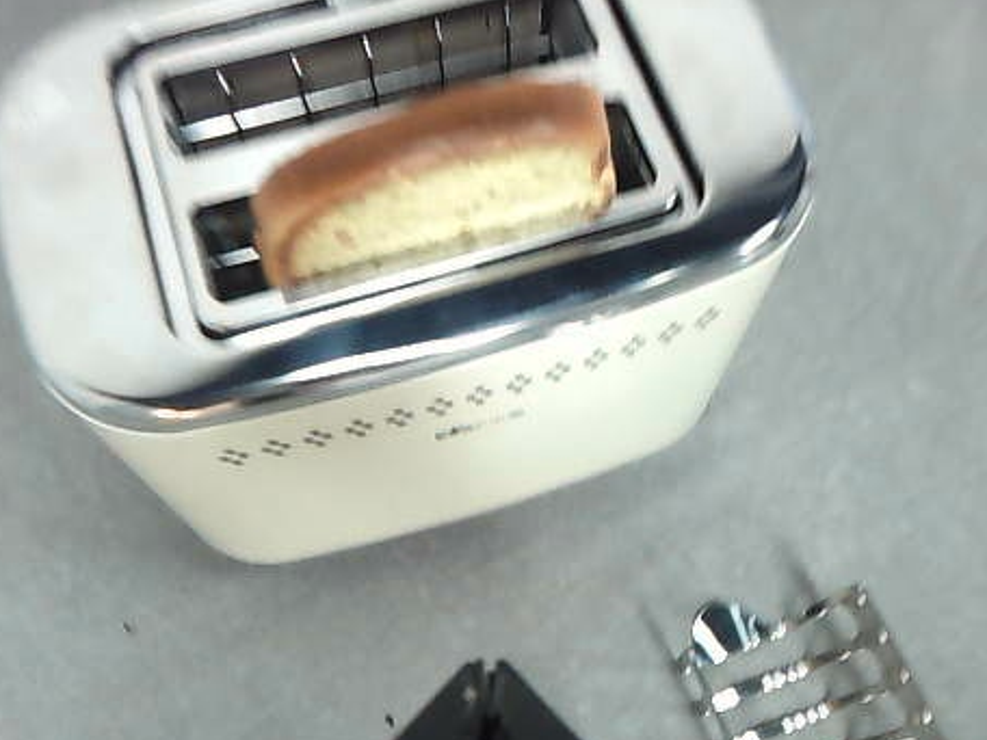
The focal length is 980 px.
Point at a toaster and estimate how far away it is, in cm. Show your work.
Position in the image: (429, 429)
Edge pixels: (21, 328), (807, 132)
Span in pixels = sqrt((807 - 21)**2 + (328 - 132)**2) = 810 px
Actual span ~ 24.1 cm
Distance = focal length * actual span / span in pixels = 980 * 24.1 / 810 = 29.2 cm
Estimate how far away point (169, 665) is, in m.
0.432
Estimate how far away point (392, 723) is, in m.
0.423
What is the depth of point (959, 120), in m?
0.522
